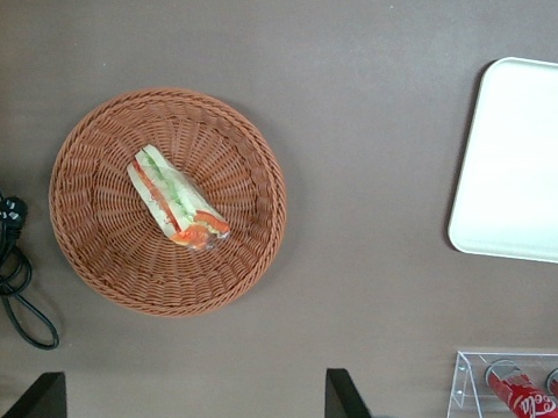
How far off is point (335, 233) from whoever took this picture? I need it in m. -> approximately 0.630 m
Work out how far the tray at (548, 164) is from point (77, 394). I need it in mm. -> approximately 748 mm
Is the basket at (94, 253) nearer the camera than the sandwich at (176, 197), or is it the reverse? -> the sandwich
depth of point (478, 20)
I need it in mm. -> approximately 574 mm
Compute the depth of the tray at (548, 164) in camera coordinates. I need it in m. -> approximately 0.621 m
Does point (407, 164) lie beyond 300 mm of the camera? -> yes
